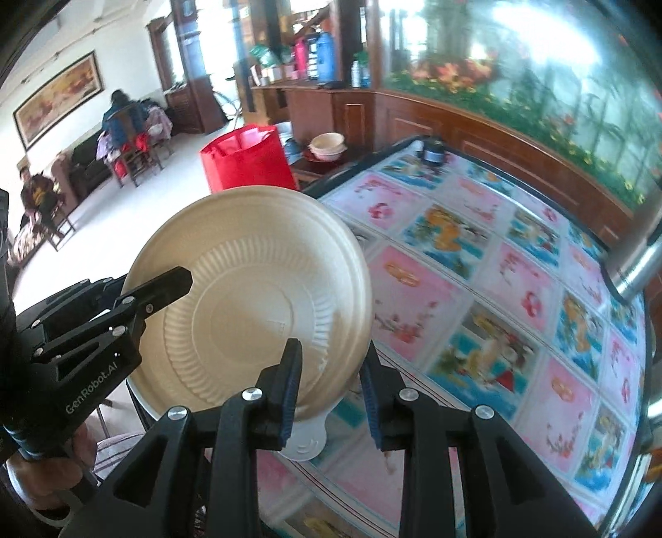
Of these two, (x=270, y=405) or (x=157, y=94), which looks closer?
(x=270, y=405)

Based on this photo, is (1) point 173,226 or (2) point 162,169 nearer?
(1) point 173,226

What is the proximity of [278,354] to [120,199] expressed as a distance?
321.5 cm

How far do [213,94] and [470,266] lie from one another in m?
3.797

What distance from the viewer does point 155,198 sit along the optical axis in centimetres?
194.8

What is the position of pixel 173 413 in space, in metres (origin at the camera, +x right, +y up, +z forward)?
(-0.050, -0.043, 0.063)

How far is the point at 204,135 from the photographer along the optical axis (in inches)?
111.55

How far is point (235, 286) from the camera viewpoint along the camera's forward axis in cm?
16.2

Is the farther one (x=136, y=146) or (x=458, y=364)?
(x=136, y=146)

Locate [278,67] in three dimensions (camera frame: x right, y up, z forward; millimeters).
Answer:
(-351, 1502, 1308)

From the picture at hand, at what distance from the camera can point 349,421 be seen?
0.730 ft

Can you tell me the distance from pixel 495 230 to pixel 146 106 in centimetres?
487.2

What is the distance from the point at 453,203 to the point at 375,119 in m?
1.149

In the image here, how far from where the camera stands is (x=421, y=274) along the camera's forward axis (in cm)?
32.3

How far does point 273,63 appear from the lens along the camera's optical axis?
1290mm

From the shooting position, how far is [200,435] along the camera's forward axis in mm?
62

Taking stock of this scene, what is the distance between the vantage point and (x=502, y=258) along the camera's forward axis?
32.9 centimetres
